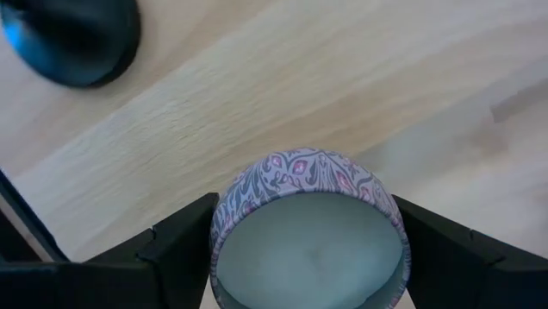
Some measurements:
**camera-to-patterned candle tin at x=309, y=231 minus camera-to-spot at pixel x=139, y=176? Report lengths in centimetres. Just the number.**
-6.3

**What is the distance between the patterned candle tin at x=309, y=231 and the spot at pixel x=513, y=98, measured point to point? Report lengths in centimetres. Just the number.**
17.2

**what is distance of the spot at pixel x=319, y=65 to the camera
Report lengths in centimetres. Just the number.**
12.7

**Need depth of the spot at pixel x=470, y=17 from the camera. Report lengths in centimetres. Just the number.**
12.1

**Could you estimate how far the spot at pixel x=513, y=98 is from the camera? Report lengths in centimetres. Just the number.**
16.7

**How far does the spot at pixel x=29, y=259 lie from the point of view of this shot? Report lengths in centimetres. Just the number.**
15.4

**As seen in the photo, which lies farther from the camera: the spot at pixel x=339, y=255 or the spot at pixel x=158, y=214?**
spot at pixel x=158, y=214

